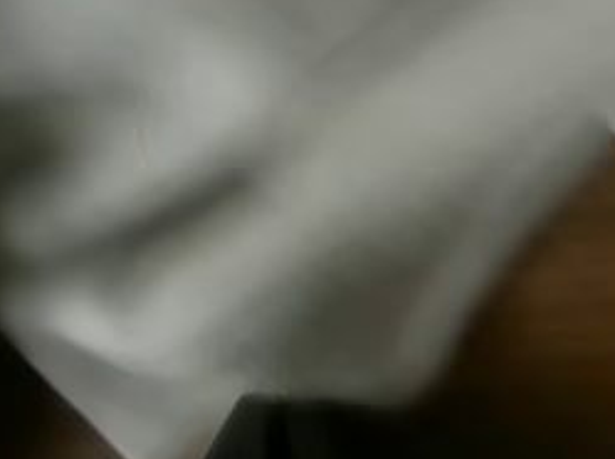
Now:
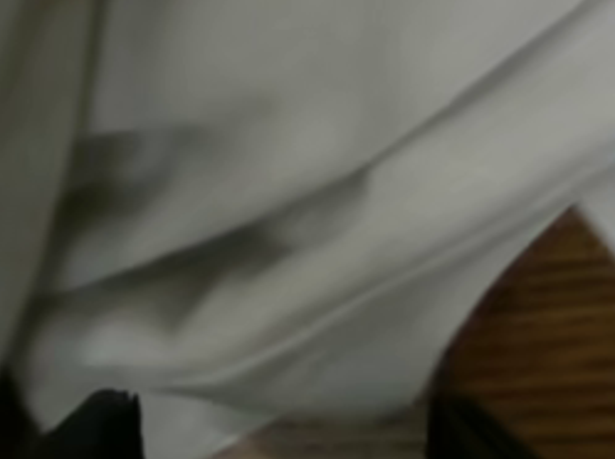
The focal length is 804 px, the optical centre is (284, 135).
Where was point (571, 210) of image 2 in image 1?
[607, 130]
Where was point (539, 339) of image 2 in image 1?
[576, 287]
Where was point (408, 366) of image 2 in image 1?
[421, 320]
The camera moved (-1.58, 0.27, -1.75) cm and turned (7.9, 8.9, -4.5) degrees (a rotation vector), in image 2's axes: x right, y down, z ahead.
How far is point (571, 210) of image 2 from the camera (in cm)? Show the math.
Same point in image 1: (607, 130)
Lens distortion: small
Corrected for the turn = (607, 130) rotated by (-7.9, -8.9, 4.5) degrees = (467, 259)
Parallax in x = 467 - 571 = -104 px
Pixels from centre = 467 - 284 = 183 px
Depth = (focal length × move right - pixels from centre × move ahead) / parallax = (804 × (-1.58) - 183 × (-1.75)) / (-104) = (-1270.32 - (-320.25)) / (-104) = -950.07 / (-104) = 9.1 cm
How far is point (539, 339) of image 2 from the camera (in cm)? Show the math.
Same point in image 1: (576, 287)
Lens distortion: small
Corrected for the turn = (576, 287) rotated by (-7.9, -8.9, 4.5) degrees = (432, 414)
Parallax in x = 432 - 539 = -107 px
Pixels from centre = 432 - 284 = 148 px
Depth = (focal length × move right - pixels from centre × move ahead) / parallax = (804 × (-1.58) - 148 × (-1.75)) / (-107) = (-1270.32 - (-259)) / (-107) = -1011.32 / (-107) = 9.5 cm
